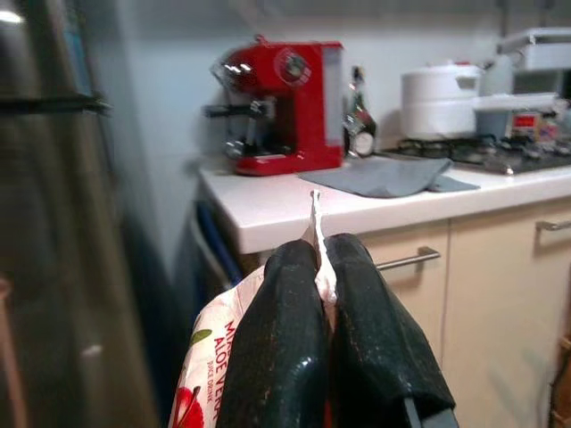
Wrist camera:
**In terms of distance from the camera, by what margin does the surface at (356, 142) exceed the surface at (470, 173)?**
About 0.274 m

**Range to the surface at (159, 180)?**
About 0.926 m

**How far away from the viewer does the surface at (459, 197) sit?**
About 0.541 m

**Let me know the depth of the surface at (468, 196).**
About 0.547 m

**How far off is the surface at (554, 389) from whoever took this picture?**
About 0.770 m

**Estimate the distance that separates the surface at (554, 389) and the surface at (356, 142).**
About 0.705 m

